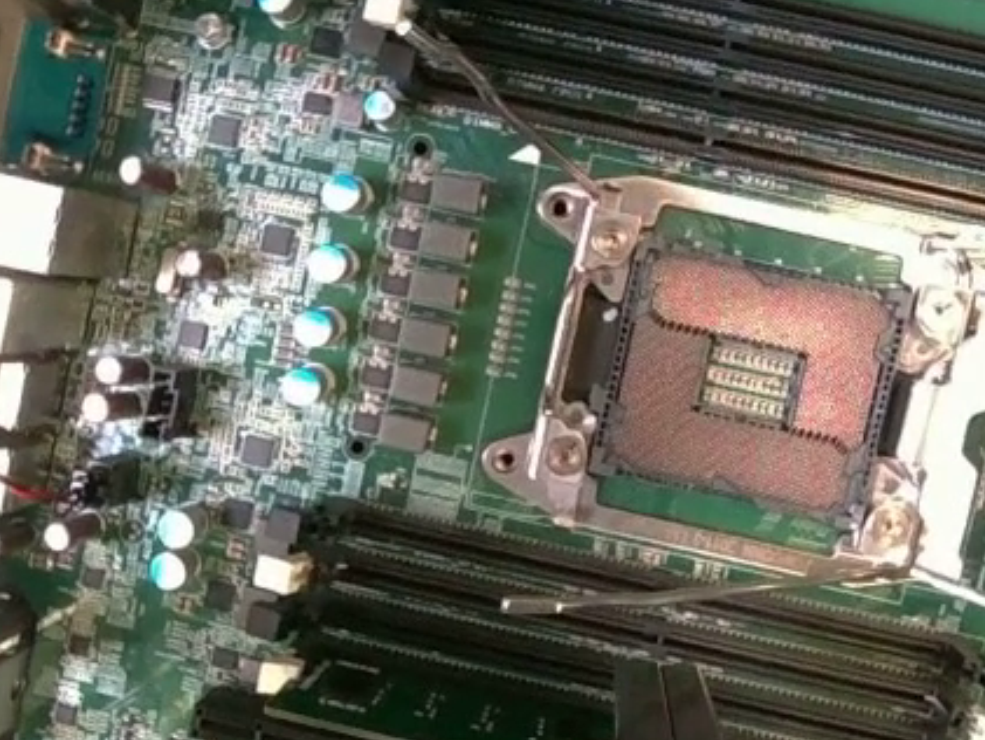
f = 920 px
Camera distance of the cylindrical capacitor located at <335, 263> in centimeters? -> 19.3 cm
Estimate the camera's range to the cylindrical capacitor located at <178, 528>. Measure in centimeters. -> 19.6 cm
